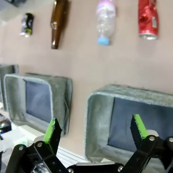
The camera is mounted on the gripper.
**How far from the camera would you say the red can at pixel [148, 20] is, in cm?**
27.2 centimeters

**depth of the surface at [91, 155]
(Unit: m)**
0.362 meters

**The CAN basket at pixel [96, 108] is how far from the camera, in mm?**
354 millimeters

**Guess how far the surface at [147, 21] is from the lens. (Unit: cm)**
27.4 centimeters

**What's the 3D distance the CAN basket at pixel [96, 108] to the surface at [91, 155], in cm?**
15.1 centimeters

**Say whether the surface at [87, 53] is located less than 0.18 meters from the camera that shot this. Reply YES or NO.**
NO

